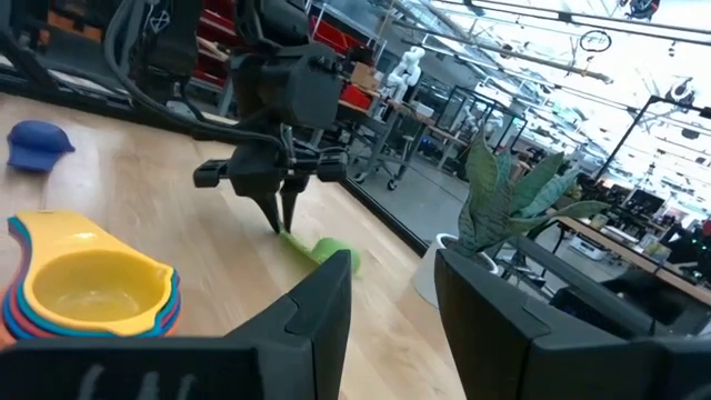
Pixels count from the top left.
The plant at pixel (504, 210) lies ahead of the gripper tips, along the gripper axis, by 0.309 meters.
The off-center distance of the plant at pixel (504, 210) from the gripper centerline is 0.168 meters to the right.
